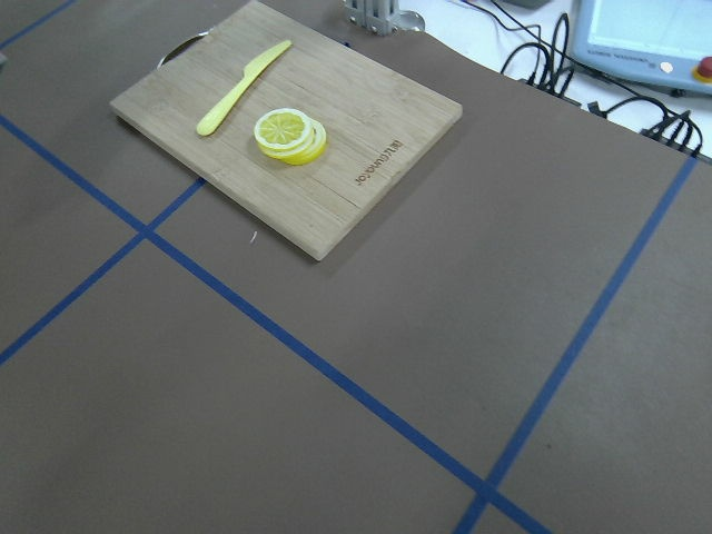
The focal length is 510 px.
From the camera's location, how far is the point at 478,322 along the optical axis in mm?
450

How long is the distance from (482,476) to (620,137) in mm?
381

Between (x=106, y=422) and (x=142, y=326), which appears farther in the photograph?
(x=142, y=326)

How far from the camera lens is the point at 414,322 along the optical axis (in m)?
0.453

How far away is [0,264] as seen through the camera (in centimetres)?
50.9

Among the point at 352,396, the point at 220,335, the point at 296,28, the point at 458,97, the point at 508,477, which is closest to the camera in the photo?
the point at 508,477

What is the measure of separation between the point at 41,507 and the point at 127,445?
0.074 meters

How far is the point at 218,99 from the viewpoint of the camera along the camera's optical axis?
584mm

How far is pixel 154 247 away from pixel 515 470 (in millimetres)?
383

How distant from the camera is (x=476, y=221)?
1.643ft

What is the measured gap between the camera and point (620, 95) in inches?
27.09

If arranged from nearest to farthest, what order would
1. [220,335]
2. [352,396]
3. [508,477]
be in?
[508,477]
[352,396]
[220,335]

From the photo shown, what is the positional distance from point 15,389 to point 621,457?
0.501 metres

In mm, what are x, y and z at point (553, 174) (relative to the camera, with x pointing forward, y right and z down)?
(525, 200, -93)

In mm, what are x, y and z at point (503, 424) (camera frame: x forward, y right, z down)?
(406, 115, 126)

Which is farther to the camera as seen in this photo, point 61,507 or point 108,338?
point 108,338

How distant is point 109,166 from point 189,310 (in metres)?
0.214

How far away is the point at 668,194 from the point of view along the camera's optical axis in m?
0.504

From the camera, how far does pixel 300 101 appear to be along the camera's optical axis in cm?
57.4

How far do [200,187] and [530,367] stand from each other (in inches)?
14.56

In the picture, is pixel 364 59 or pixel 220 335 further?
pixel 364 59

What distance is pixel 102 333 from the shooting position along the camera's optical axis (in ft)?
1.528

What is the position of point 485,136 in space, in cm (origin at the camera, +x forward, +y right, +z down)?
(55.4, 13.8, -13.9)
